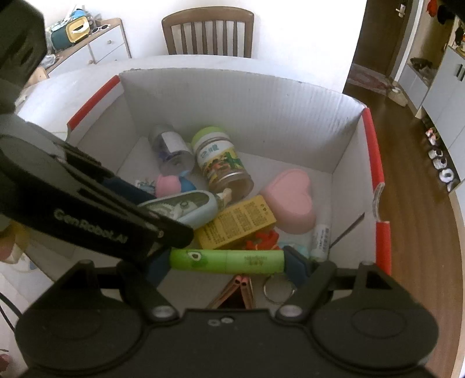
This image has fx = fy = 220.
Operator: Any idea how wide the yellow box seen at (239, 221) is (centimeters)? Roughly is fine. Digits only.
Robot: 3
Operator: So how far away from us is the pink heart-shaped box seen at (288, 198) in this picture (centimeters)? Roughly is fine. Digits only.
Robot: 21
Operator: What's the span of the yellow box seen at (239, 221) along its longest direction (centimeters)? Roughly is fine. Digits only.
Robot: 7
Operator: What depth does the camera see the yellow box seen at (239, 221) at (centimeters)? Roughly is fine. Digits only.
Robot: 19
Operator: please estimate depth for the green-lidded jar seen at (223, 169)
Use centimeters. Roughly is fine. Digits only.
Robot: 20
